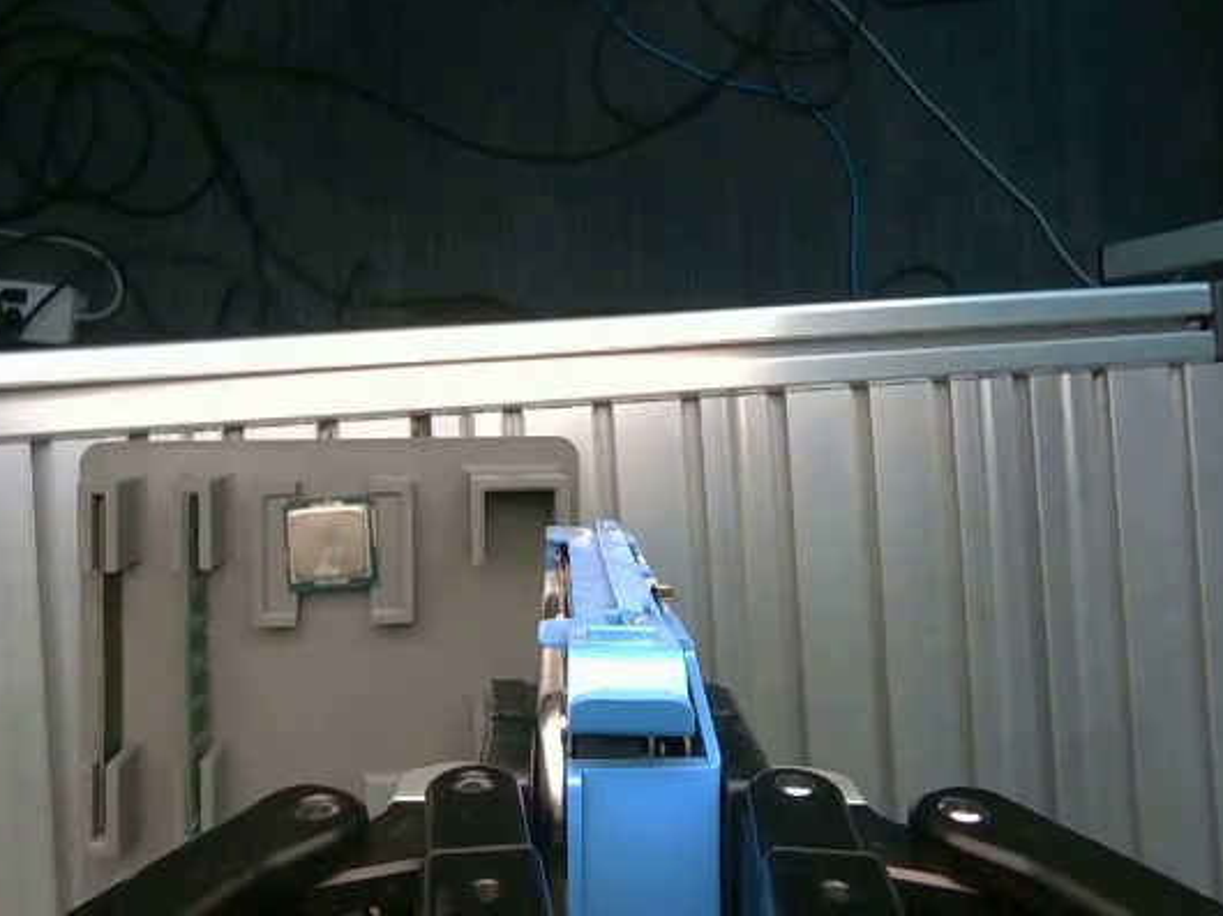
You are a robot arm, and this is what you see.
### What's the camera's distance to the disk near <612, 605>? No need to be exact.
160 mm

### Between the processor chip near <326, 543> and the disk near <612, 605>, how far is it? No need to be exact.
240 mm

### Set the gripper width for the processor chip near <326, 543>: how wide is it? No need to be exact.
34 mm

